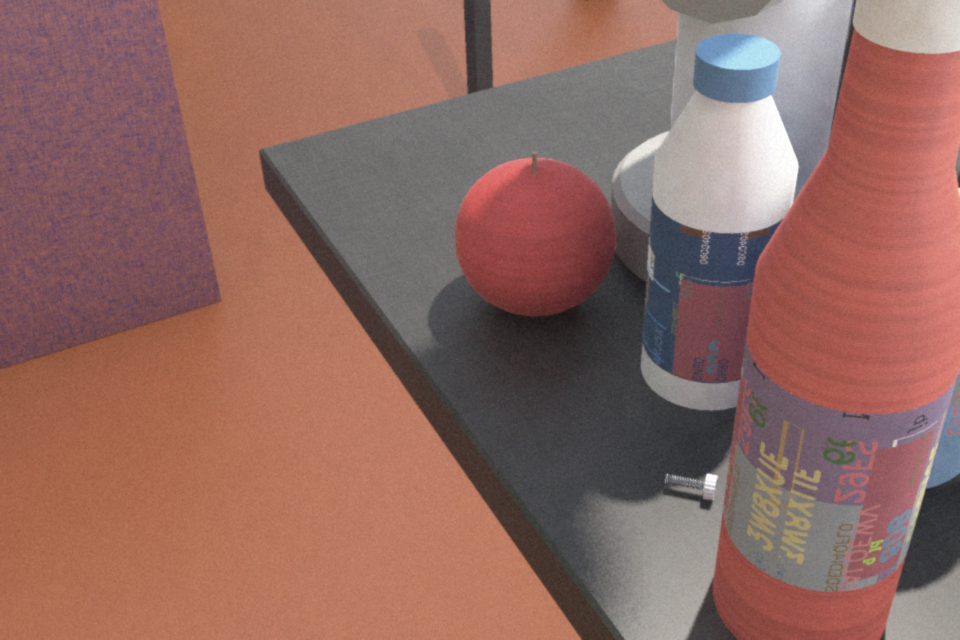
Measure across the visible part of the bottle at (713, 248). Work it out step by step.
Real span ≈ 15.5 cm
Edges: (689, 407), (746, 34)
Apparent span = √((746 − 689)² + (407 − 34)²) = 377 px
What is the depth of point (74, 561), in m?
1.492
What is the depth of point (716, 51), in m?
0.420
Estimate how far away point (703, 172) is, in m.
0.427
